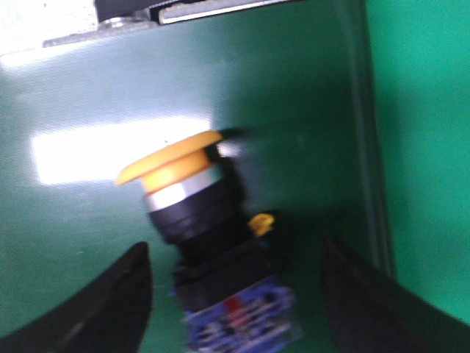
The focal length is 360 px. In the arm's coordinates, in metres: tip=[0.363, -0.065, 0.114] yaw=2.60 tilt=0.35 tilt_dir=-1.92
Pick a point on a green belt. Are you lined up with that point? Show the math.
Green belt: at (294, 95)
Going straight down, the gripper lands at: (243, 258)
Error right in the picture ~ 0.021 m
Error up in the picture ~ 0.060 m
Picture right, in the arm's axes = (cos(yaw), sin(yaw)) = (cos(2.60), sin(2.60)) = (-0.857, 0.516)
Picture up, in the arm's axes = (-sin(yaw), cos(yaw)) = (-0.516, -0.857)
Move = error right * picture right + error up * picture up = 0.021 * (-0.857, 0.516) + 0.060 * (-0.516, -0.857) = (-0.049, -0.041) m
New position = tip + move = (0.363, -0.065) + (-0.049, -0.041) = (0.314, -0.106) m
Distance to move = sqrt((-0.049)**2 + (-0.041)**2) = 0.064 m
Lined up (within 0.02 m)? 0.064 >= 0.02, so no
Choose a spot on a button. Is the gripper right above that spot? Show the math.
Button: at (198, 243)
Going straight down, the gripper lands at: (243, 258)
Error right in the picture ~ -0.016 m
Error up in the picture ~ 0.005 m
Picture right, in the arm's axes = (cos(yaw), sin(yaw)) = (cos(2.60), sin(2.60)) = (-0.857, 0.516)
Picture up, in the arm's axes = (-sin(yaw), cos(yaw)) = (-0.516, -0.857)
Move = error right * picture right + error up * picture up = -0.016 * (-0.857, 0.516) + 0.005 * (-0.516, -0.857) = (0.011, -0.013) m
New position = tip + move = (0.363, -0.065) + (0.011, -0.013) = (0.374, -0.078) m
Distance to move = sqrt(0.011**2 + (-0.013)**2) = 0.017 m
Lined up (within 0.02 m)? 0.017 < 0.02, so yes
